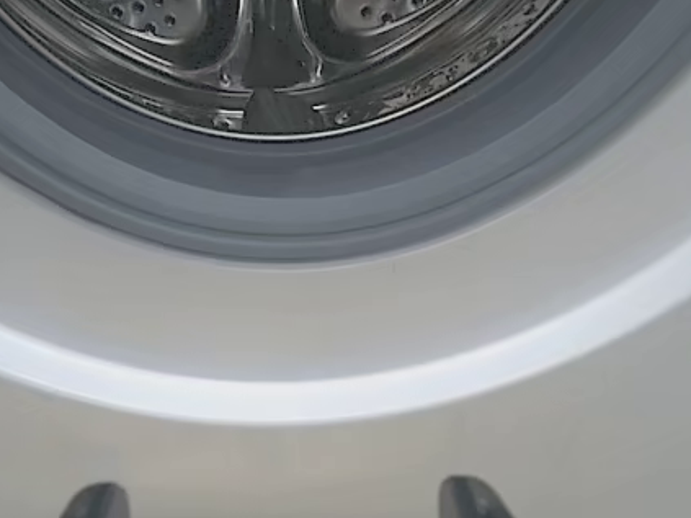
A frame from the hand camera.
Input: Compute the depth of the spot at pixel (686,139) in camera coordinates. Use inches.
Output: 12.3 in
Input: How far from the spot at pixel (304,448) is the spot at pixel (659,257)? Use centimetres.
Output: 16.8 cm
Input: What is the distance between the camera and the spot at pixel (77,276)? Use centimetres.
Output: 30.3 cm
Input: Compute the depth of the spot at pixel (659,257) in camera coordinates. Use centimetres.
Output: 33.5 cm
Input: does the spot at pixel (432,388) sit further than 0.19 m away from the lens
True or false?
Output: True
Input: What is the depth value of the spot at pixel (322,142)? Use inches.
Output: 12.9 in
